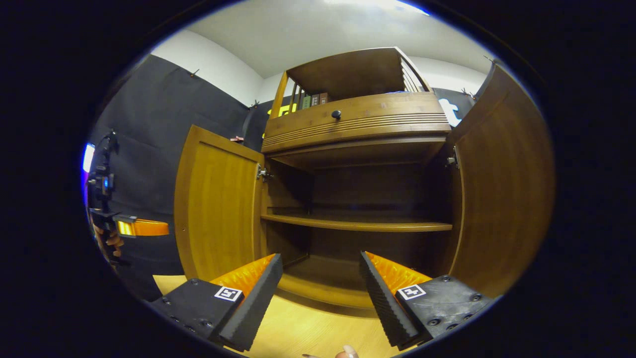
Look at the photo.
**Question:** Does pixel 390,78 lie beyond 100 centimetres of the camera? Write 1 for yes and 0 for no.
**Answer:** 0

**Question:** farther from camera: pixel 210,173 or pixel 340,210?
**Answer:** Pixel 340,210

**Question:** Is pixel 250,117 nearer the camera than pixel 375,73 is? Write 1 for yes and 0 for no.
**Answer:** 0

**Question:** How much distance lies between pixel 366,194 and pixel 210,173, point to point? No need to be exact. Say it as you would aloud.
**Answer:** Sixty-three centimetres

**Question:** Tell me how far it is between pixel 390,78 and pixel 250,117. No need to be exact. Say it as you would aloud.
**Answer:** One hundred fourteen centimetres

